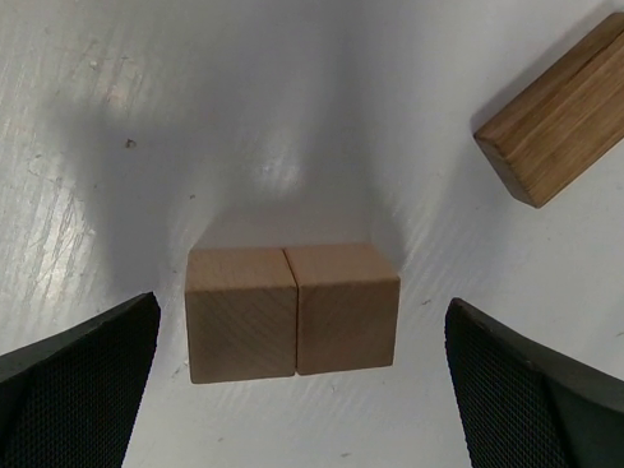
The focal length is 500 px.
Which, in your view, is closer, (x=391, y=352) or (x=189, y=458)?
(x=391, y=352)

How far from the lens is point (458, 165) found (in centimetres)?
16.6

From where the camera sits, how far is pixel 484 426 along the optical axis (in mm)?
111

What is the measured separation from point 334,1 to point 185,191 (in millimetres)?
70

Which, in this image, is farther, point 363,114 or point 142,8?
point 363,114

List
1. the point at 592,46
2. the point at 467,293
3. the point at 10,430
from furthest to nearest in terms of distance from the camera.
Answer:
the point at 467,293
the point at 592,46
the point at 10,430

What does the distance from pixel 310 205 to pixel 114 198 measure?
0.06 metres

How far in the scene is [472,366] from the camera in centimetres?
12.0

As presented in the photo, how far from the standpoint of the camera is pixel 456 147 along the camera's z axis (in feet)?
0.54

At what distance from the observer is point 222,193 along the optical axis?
154 millimetres

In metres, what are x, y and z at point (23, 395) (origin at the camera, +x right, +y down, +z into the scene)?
(-0.049, 0.027, 0.083)

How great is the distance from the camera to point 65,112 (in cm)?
13.8

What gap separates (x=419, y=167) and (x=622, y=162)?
3.08 inches

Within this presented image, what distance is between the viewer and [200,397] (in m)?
0.18

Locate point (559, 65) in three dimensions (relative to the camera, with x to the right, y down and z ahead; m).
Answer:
(0.078, -0.053, 0.157)

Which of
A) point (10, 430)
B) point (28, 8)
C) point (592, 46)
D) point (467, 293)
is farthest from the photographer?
point (467, 293)

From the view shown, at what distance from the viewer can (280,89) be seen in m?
0.15

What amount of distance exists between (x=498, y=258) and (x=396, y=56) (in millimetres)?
81

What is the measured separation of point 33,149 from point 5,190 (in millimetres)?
15

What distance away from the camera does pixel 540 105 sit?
0.15 meters

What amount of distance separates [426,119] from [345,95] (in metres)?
0.03

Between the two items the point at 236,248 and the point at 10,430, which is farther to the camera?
the point at 236,248

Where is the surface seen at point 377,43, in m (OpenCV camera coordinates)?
(0.019, -0.056, 0.148)
